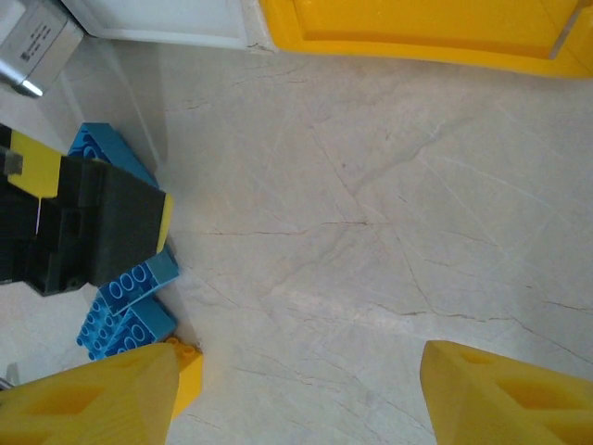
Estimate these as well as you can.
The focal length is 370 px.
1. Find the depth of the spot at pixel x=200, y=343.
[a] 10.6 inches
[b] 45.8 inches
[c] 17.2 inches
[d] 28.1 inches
a
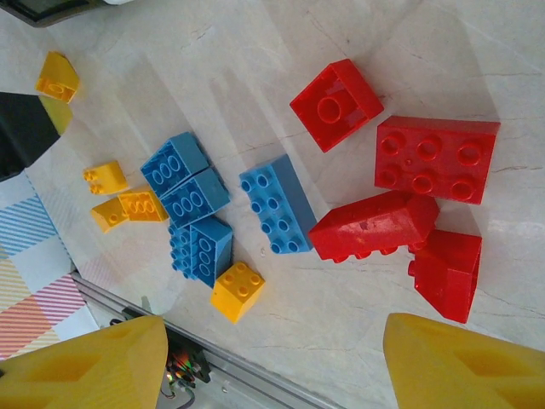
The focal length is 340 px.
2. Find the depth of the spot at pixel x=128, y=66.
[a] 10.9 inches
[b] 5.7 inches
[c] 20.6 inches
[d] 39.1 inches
a
